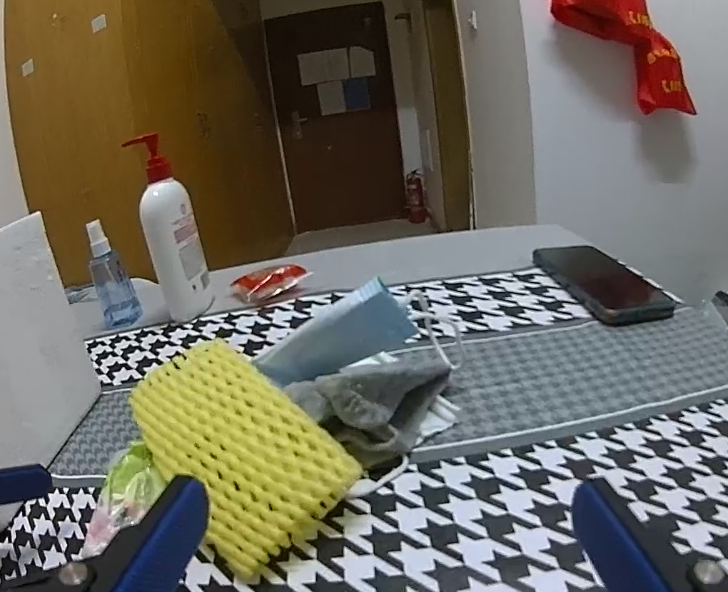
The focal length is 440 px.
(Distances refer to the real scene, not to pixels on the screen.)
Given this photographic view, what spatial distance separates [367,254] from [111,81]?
1333mm

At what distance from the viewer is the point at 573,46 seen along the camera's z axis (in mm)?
1093

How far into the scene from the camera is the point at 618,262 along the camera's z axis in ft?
1.259

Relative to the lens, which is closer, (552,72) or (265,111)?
(552,72)

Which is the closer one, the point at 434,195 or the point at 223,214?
the point at 223,214

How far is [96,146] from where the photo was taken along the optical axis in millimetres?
1303

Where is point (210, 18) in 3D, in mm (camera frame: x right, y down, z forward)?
(-882, -1615, 2029)

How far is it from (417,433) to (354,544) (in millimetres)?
72

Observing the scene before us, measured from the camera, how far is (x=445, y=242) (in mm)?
547

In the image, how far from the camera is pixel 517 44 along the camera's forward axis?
1.169 meters

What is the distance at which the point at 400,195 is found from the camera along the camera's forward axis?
3917 millimetres

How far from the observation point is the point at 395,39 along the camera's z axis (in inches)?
133.17

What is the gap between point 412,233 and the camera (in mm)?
3461

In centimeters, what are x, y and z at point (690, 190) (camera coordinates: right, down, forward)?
(117.3, -43.4, 124.2)

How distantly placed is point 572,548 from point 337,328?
0.158 meters

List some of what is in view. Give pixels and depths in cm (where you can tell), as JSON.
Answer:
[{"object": "grey cloth", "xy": [382, 403], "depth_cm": 20.6}, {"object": "lotion bottle", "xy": [175, 253], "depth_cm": 41.1}, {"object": "phone", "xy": [603, 286], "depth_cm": 34.0}, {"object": "yellow foam net", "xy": [239, 439]}]

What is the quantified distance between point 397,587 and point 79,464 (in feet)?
0.756

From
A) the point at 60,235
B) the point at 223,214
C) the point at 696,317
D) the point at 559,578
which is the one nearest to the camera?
the point at 559,578
